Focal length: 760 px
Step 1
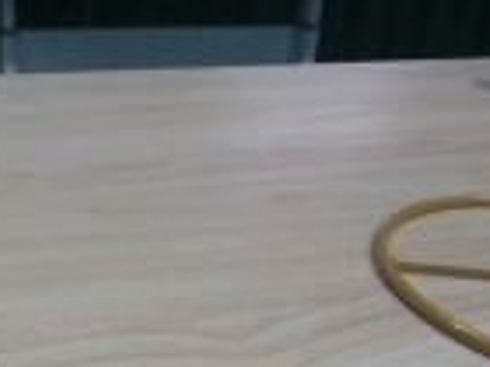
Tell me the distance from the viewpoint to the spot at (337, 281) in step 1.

It's 30.1 cm away.

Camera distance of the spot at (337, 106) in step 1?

53.9 cm or so.

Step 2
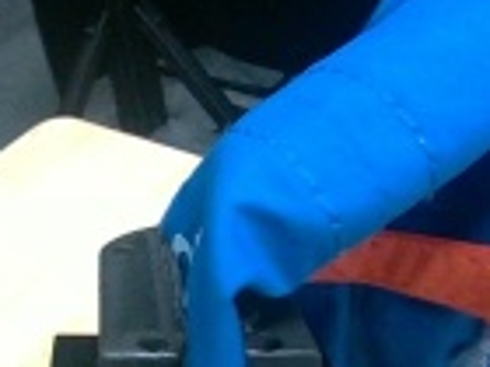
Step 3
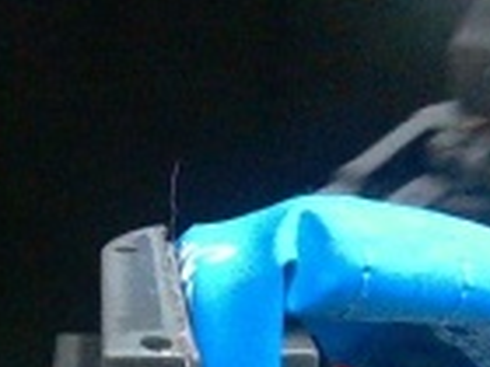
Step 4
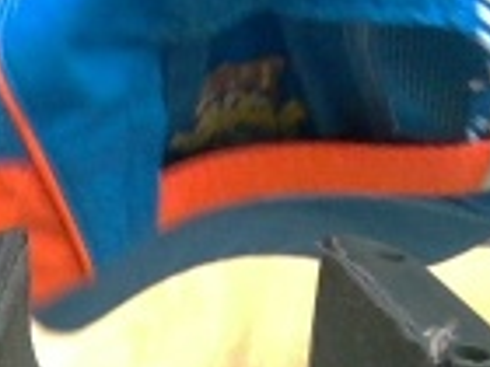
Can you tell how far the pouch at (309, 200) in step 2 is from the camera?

Somewhere near 9.4 cm.

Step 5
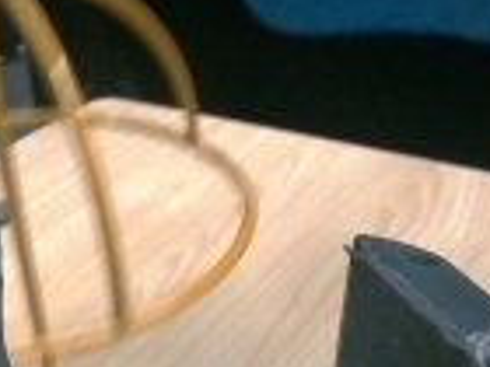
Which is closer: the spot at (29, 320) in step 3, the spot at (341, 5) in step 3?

The spot at (341, 5) in step 3 is nearer the lens.

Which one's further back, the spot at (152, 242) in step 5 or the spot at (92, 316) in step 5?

The spot at (152, 242) in step 5 is further.

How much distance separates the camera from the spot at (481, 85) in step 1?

It's 62.9 cm away.

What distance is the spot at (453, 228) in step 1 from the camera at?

Close to 36.2 cm.

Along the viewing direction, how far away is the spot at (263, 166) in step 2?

Close to 9.4 cm.

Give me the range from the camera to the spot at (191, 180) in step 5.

It's roughly 64.6 cm from the lens.

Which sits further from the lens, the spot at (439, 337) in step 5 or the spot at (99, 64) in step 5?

The more distant is the spot at (99, 64) in step 5.

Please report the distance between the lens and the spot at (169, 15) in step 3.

I'd estimate 99.0 cm.

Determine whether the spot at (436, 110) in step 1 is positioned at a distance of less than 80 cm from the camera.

Yes.

